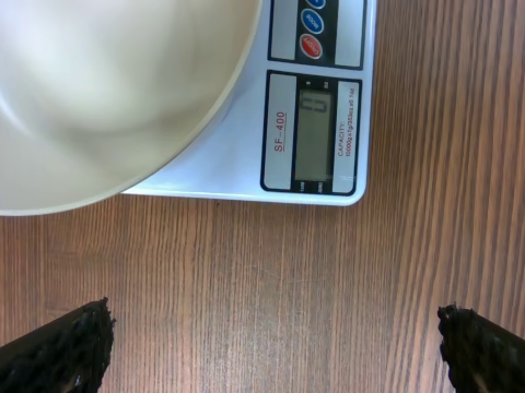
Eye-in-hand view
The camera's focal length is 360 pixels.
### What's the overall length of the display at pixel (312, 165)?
0.051 meters.

